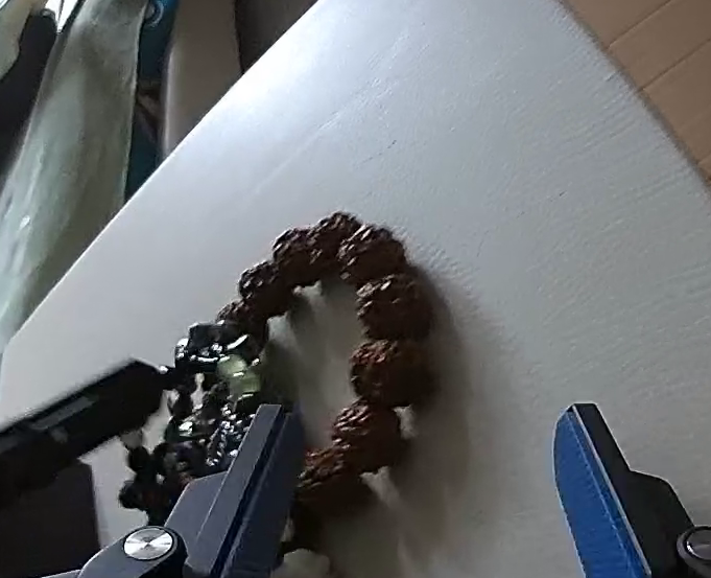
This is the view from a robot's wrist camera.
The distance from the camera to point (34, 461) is 146 mm.
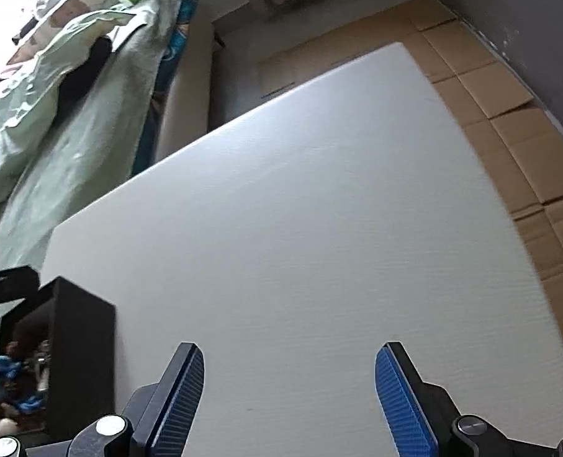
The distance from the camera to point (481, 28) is 831 mm.
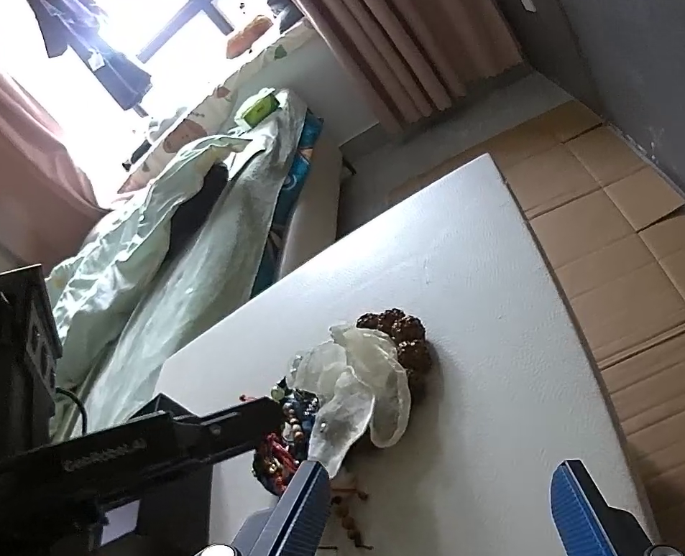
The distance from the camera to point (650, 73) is 589 mm.
